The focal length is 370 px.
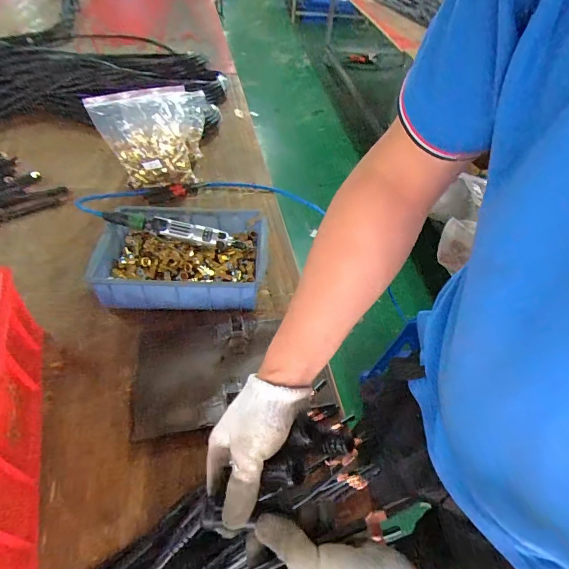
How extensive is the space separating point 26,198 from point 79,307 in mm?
362

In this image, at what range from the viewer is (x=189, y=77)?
1.340 meters

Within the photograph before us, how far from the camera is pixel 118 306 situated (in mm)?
666

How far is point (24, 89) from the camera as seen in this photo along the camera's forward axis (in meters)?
1.095

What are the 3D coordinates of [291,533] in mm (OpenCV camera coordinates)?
(6, 212, 320)

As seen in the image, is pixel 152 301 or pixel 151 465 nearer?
pixel 151 465

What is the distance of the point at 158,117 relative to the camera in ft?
2.633

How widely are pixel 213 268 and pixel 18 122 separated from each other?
0.898 metres

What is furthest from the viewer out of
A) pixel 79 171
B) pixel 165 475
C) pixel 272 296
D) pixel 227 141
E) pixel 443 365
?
pixel 227 141

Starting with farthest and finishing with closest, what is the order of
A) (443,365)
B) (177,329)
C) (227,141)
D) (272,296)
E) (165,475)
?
(227,141) > (272,296) > (177,329) > (165,475) > (443,365)

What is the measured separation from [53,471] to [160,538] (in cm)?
18.9

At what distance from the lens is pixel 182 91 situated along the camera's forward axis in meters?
0.830

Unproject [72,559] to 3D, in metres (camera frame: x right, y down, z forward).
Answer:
(-0.244, 0.317, 0.431)

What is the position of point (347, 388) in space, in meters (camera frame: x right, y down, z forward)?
(0.095, 0.158, 0.567)

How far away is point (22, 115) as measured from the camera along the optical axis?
3.652 feet

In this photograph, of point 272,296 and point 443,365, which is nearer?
point 443,365

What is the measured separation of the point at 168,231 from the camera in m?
0.704

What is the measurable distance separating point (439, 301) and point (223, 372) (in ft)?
1.250

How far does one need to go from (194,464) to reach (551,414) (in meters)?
0.427

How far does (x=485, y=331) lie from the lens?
27.5 cm

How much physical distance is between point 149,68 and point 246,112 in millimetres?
334

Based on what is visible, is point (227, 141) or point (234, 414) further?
point (227, 141)

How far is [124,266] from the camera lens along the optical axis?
69.2 cm
